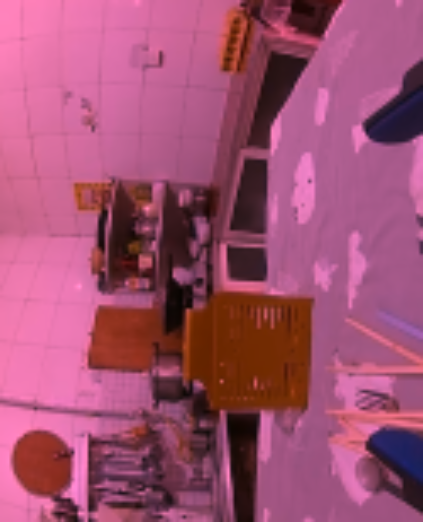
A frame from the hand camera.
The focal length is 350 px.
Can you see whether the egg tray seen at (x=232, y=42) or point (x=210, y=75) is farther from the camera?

My answer is point (x=210, y=75).

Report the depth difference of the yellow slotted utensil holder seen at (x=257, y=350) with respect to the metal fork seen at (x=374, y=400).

0.17 meters more distance.

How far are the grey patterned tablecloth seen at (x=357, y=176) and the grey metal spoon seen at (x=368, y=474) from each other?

Estimated: 0.30 meters.

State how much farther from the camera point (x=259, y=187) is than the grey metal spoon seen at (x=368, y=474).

About 1.38 meters.

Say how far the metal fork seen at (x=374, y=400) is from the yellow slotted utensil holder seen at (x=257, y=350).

It's about 0.19 meters.

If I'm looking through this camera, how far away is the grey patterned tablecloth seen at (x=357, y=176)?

About 0.34 meters.

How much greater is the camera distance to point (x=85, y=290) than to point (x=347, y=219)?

Depth difference is 1.90 meters.

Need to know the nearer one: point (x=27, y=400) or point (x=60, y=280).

The nearer one is point (x=27, y=400).

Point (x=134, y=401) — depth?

About 1.77 meters.

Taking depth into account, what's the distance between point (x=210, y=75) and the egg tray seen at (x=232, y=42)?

The distance is about 0.40 meters.

